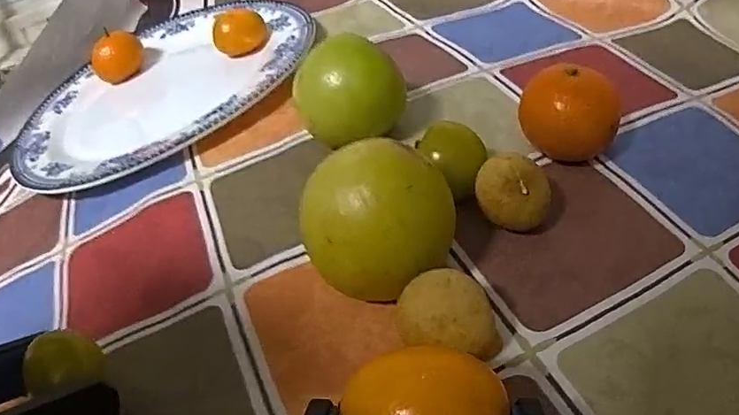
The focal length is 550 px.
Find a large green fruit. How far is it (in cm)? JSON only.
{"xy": [378, 211], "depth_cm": 15.5}
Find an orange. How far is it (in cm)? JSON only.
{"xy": [422, 410], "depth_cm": 11.0}
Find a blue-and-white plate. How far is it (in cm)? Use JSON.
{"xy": [93, 134], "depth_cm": 29.4}
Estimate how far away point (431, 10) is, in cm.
33.5
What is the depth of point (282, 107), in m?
0.274
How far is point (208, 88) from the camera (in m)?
0.301
